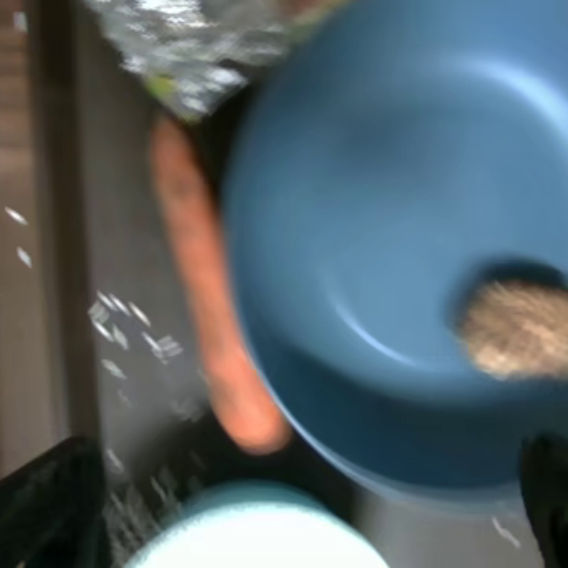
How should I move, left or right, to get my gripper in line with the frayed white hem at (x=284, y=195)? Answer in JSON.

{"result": null}

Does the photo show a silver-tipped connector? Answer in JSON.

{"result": false}

